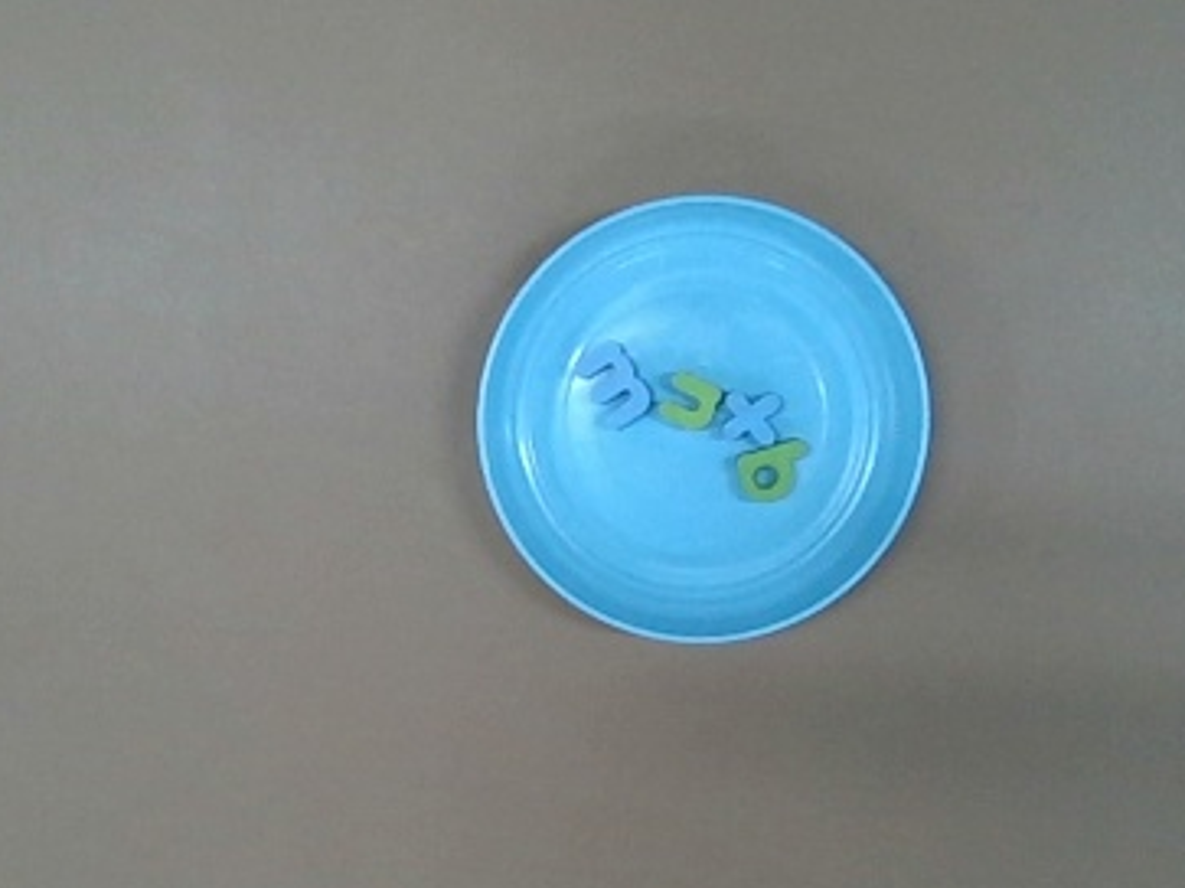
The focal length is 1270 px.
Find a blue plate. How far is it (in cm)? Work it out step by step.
Location: (706, 409)
Opposite edges: (478, 419), (928, 419)
Size in the image = 928 - 478 = 450 px
Physical size ≈ 19.9 cm
Distance = focal length · physical size / size in the image = 1270 · 19.9 / 450 = 56.2 cm
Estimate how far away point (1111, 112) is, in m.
0.56
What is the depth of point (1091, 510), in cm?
57.8
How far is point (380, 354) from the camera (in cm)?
59.9
